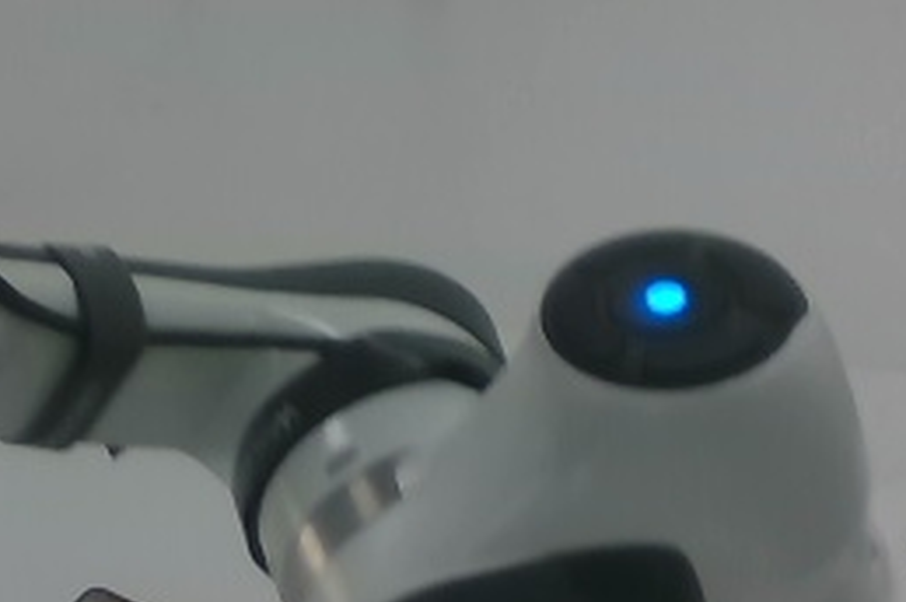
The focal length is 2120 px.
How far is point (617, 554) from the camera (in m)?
0.59
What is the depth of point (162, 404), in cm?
66.7
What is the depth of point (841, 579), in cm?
62.9
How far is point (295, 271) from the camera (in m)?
0.69
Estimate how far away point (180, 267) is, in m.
0.67
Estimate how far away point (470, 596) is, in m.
0.59
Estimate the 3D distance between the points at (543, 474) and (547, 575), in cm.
2.9
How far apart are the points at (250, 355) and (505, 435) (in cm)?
10.5
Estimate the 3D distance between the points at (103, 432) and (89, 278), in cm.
5.5
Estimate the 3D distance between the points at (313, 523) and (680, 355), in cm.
12.1
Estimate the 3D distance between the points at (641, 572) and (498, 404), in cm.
6.1
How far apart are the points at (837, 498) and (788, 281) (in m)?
0.06
